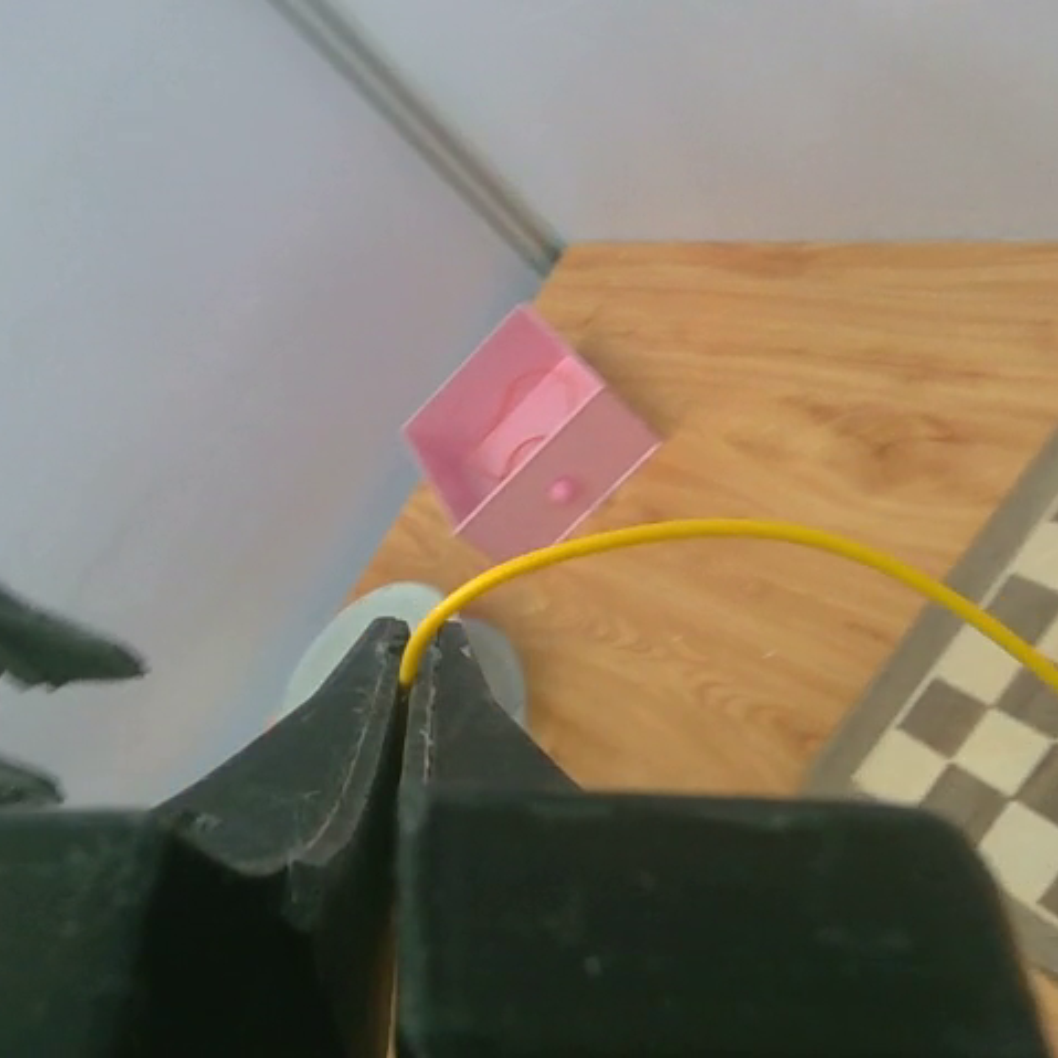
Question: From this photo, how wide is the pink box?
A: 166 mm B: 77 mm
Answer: A

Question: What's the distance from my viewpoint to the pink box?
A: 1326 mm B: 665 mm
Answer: B

